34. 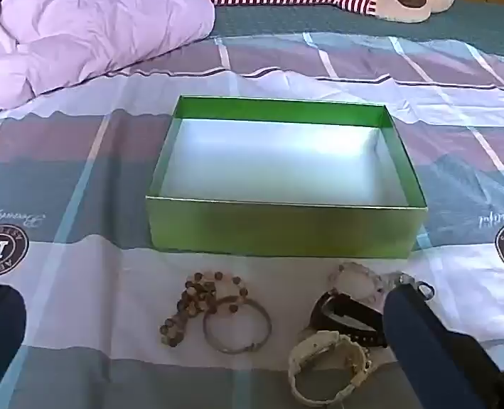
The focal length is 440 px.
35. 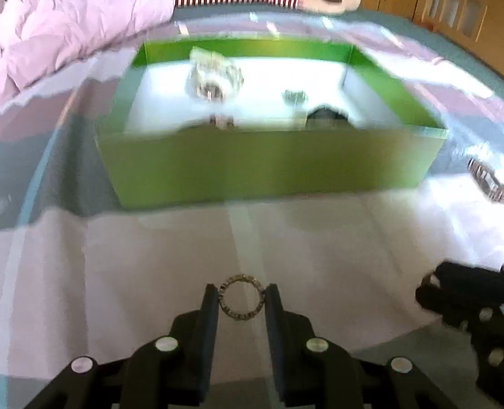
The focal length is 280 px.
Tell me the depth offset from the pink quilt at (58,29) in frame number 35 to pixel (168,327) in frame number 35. -8.3 inches
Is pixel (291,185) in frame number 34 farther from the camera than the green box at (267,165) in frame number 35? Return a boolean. true
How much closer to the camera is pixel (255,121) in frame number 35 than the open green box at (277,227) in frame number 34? 5.4 inches
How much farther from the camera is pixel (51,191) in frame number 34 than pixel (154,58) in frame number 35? 8.5 inches
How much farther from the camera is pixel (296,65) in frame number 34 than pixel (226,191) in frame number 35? 23.6 inches
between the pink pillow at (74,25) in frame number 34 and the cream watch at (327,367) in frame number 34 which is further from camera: the pink pillow
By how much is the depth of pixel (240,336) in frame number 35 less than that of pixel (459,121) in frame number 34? 20.8 inches
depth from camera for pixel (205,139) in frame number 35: 6.7 inches
